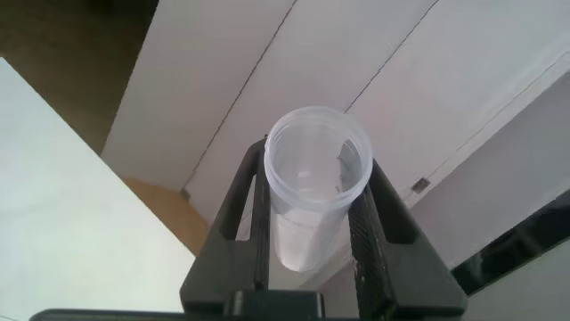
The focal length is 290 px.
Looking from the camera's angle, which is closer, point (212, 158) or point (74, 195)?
point (74, 195)

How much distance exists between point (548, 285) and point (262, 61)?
1.35 metres

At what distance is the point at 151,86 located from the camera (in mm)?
1143

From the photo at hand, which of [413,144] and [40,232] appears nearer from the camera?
[40,232]

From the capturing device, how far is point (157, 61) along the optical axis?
42.86 inches

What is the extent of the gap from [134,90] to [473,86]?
1151 mm

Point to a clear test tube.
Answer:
(315,182)

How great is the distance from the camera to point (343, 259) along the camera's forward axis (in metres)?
0.90

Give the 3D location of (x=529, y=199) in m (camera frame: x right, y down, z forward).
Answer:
(0.663, 0.095, 0.769)

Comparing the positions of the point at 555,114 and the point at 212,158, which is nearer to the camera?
the point at 555,114

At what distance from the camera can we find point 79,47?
204.2 centimetres

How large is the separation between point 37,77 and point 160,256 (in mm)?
1836

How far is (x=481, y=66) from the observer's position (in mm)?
719

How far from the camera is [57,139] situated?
0.42 meters

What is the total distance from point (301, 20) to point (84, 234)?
96.1cm

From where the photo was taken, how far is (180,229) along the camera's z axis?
1.35m

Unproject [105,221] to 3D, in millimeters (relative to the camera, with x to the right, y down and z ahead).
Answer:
(-231, 75, 374)

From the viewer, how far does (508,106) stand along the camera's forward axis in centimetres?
65.6
